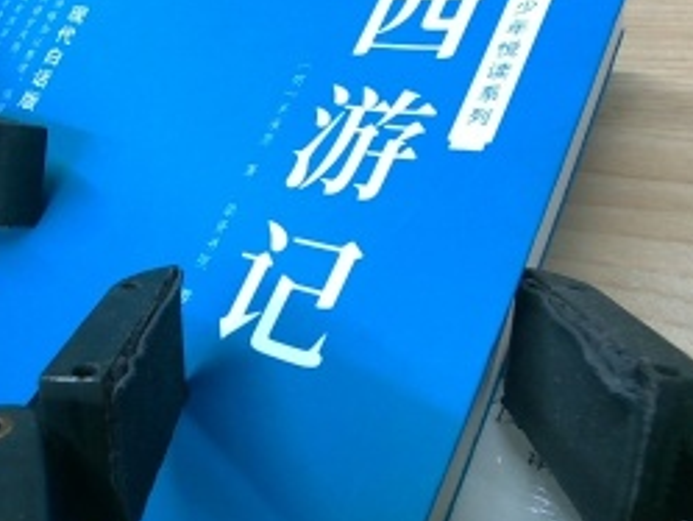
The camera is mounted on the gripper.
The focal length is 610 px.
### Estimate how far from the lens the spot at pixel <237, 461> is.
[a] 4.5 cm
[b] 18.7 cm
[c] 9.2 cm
c

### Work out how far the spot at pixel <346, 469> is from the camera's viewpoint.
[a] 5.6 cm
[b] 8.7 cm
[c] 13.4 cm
b

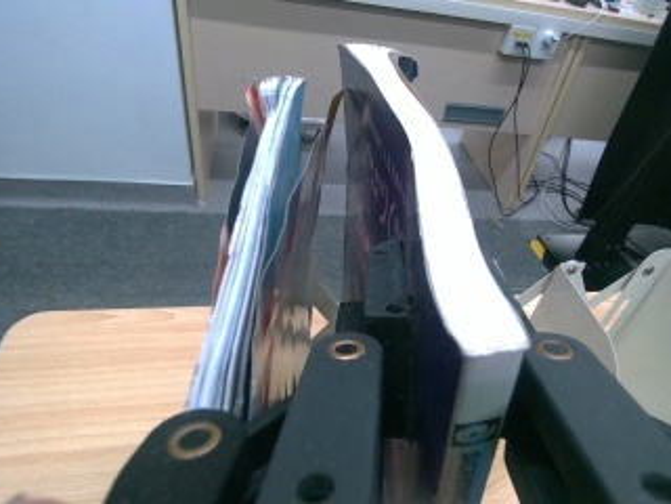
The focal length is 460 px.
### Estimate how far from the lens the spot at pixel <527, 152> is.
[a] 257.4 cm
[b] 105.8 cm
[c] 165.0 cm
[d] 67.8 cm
c

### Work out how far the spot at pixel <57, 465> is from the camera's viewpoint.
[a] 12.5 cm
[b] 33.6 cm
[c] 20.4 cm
b

